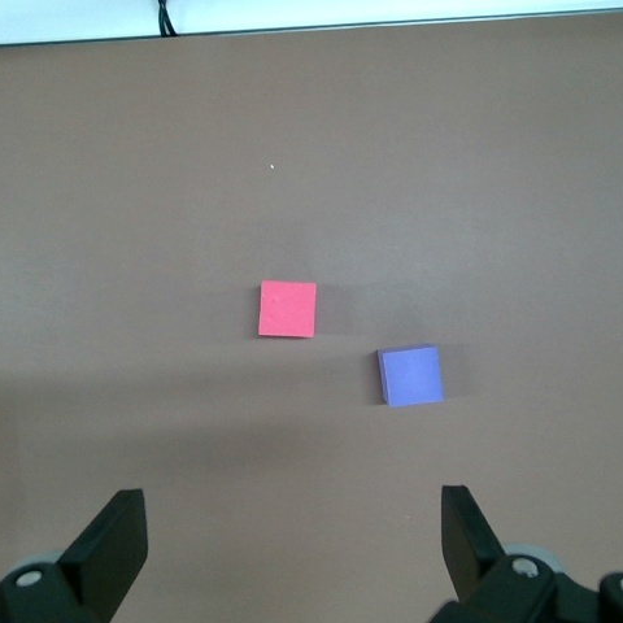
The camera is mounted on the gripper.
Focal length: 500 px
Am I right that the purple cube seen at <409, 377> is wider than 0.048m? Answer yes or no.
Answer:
Yes.
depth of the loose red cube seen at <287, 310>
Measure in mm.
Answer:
544mm.
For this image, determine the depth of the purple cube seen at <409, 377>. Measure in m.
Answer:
0.545m.
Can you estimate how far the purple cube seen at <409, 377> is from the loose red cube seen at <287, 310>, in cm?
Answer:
15.0cm.
